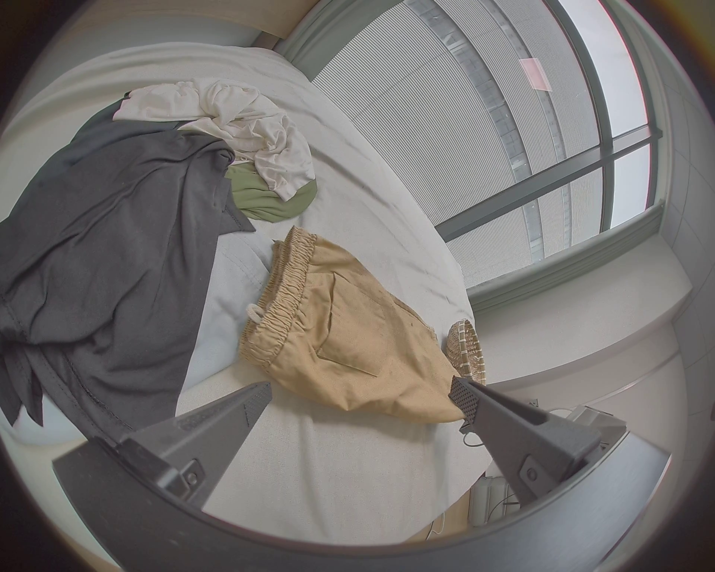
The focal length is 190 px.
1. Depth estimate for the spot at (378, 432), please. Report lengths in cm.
roughly 26.0 cm
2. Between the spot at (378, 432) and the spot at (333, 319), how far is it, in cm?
roughly 20.9 cm
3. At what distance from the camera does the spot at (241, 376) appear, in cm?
roughly 16.3 cm
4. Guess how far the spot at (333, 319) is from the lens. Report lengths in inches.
roughly 8.5 in
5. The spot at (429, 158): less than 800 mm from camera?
no
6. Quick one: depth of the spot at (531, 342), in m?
roughly 1.398 m
